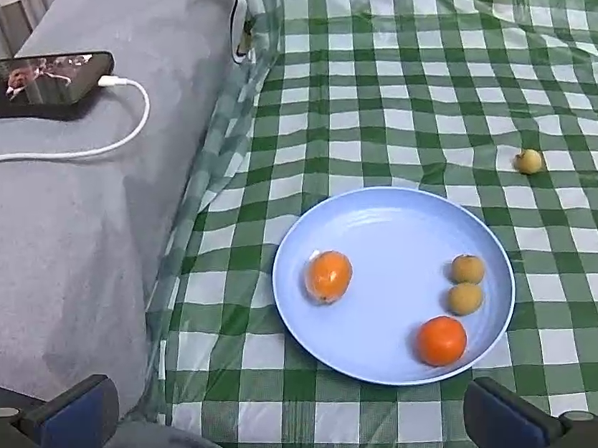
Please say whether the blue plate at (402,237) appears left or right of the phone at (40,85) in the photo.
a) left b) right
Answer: b
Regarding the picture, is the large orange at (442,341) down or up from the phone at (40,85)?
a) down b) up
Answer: a
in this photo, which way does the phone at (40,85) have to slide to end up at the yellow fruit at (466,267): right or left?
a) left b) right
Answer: b
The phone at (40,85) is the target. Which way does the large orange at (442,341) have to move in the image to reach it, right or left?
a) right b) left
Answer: b
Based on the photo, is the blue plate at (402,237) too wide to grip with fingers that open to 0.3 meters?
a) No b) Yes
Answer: a
